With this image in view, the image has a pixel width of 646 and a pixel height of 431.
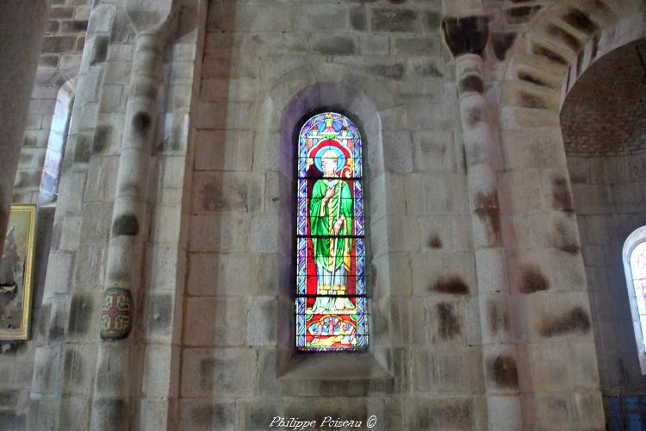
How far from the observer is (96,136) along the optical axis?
511 centimetres

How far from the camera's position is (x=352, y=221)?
5492 mm

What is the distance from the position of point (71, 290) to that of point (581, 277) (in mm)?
4338

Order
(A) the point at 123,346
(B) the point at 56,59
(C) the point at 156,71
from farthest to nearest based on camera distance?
1. (B) the point at 56,59
2. (C) the point at 156,71
3. (A) the point at 123,346

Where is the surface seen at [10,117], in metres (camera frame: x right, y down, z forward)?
(-1.03, -0.32, 1.85)

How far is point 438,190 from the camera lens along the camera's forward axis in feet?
17.1

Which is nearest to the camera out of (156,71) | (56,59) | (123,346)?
(123,346)

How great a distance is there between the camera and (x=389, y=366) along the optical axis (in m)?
4.75

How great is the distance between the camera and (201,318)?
478 centimetres

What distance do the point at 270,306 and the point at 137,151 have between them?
1.77m

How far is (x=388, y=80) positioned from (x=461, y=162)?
1106 mm

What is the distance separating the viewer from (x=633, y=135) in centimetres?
951

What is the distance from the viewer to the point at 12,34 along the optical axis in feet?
6.21

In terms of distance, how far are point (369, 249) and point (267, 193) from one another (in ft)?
3.62

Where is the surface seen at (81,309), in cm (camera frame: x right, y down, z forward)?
(-196, 76, 456)

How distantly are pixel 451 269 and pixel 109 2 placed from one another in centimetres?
434

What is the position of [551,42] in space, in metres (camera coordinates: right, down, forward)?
(2.27, -1.71, 5.58)

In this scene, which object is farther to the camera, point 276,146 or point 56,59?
point 56,59

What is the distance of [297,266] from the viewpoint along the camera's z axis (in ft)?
17.4

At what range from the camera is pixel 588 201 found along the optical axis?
30.8 feet

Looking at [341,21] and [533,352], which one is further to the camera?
[341,21]

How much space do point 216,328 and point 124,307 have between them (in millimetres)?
784
